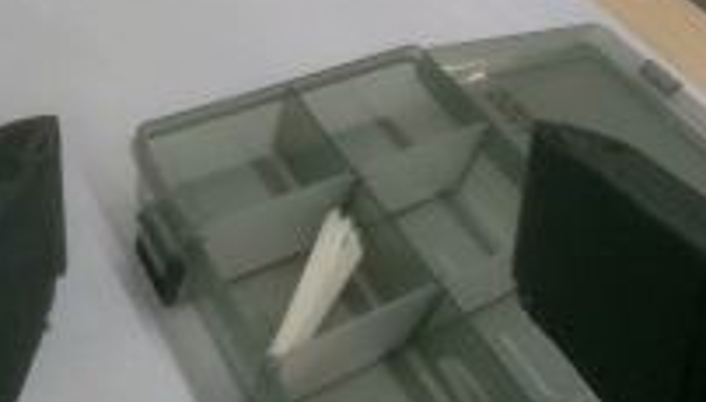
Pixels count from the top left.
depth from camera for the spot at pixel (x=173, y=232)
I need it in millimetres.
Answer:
246 mm
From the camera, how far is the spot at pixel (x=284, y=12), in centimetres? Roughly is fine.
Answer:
38 cm
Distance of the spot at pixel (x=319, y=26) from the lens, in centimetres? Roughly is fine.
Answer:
38 cm
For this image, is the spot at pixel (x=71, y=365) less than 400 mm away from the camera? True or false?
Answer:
true
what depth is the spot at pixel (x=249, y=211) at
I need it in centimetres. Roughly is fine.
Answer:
25 cm
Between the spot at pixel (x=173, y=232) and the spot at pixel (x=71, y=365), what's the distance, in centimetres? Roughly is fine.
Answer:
6 cm
